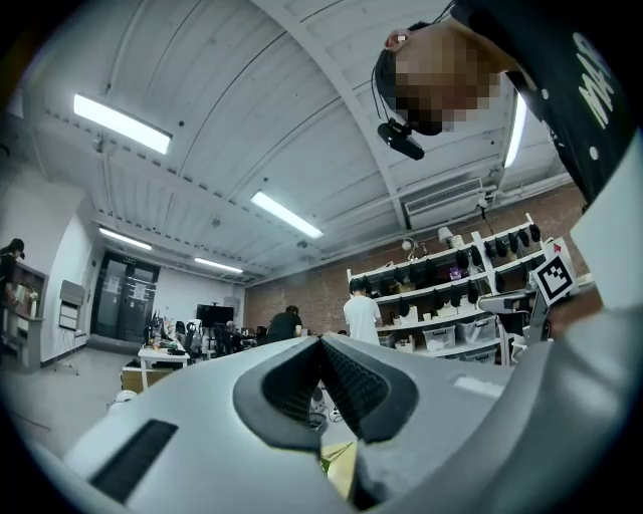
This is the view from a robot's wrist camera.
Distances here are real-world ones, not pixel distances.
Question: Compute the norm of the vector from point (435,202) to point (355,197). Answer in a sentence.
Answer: My estimate is 1.23m.

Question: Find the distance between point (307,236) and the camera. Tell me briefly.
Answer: About 3.14m from the camera.

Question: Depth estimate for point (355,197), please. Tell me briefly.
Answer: Roughly 2.19m from the viewpoint.

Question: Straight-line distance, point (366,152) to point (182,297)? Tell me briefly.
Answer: Somewhere around 5.37m.

